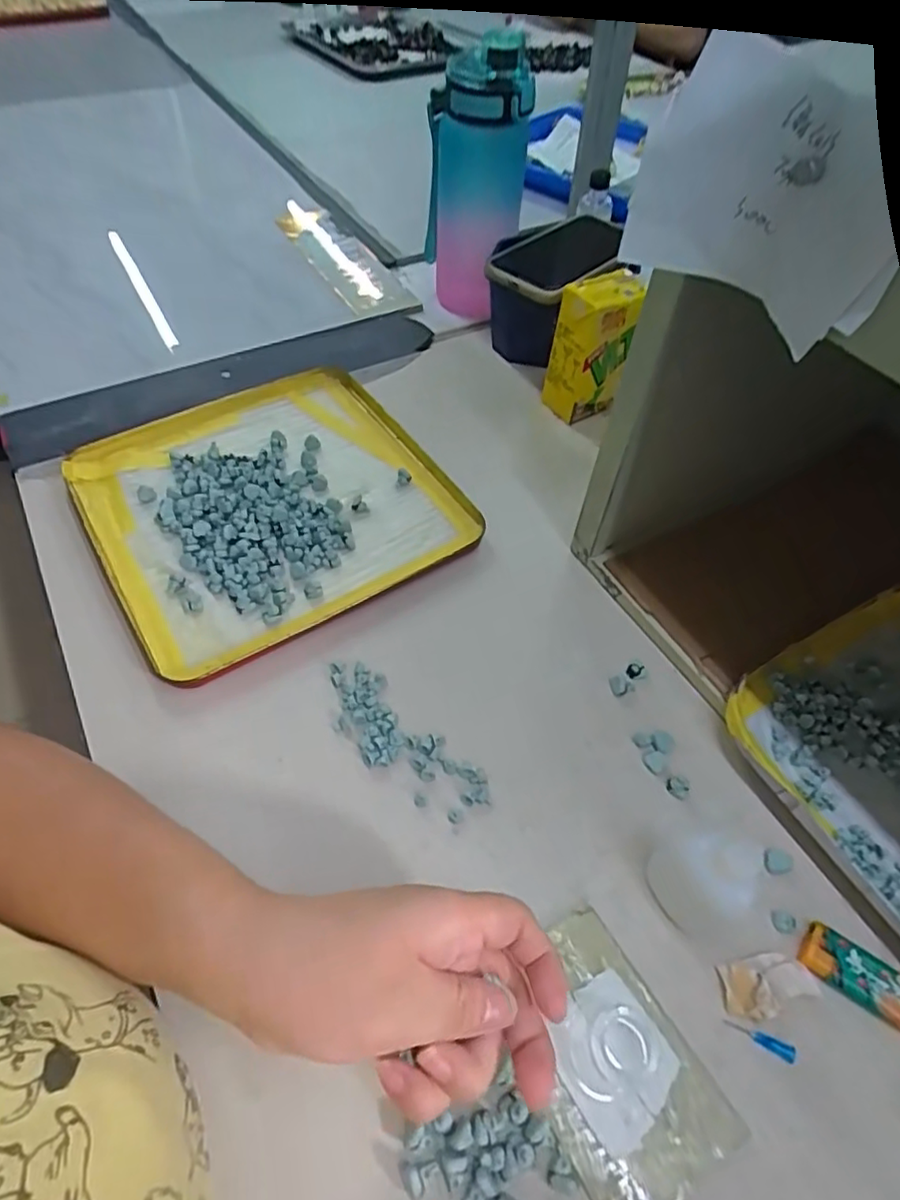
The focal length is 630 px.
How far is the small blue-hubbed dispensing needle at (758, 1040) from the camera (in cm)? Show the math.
Edge pixels: (725, 1022), (796, 1058)
Physical span ~ 3.6 cm
Span in the image = sqrt((796 - 725)**2 + (1058 - 1022)**2) = 80 px
Depth = focal length * physical span / span in the image = 630 * 3.6 / 80 = 28.4 cm
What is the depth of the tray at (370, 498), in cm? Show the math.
Edge pixels: (109, 586), (413, 439)
Physical span ~ 25.2 cm
Span in the image = sqrt((413 - 109)**2 + (586 - 439)**2) = 338 px
Depth = focal length * physical span / span in the image = 630 * 25.2 / 338 = 47.0 cm
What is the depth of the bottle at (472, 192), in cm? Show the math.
Edge pixels: (493, 29), (456, 316)
Physical span ~ 27.0 cm
Span in the image = sqrt((493 - 456)**2 + (316 - 29)**2) = 289 px
Depth = focal length * physical span / span in the image = 630 * 27.0 / 289 = 58.9 cm
